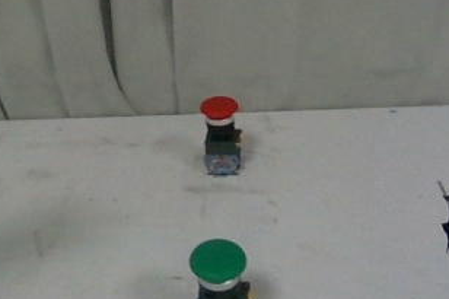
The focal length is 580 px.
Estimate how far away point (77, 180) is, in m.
0.626
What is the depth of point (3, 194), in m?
0.619
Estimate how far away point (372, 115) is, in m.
0.665
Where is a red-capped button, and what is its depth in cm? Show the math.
Location: (217, 108)
Endpoints: (200, 108), (236, 108)
Size in pixels = 236 − 200 = 36 px
Real size ≈ 3.6 cm
Distance from the camera = focal length × real size / size in pixels = 580 × 3.6 / 36 = 58.0 cm
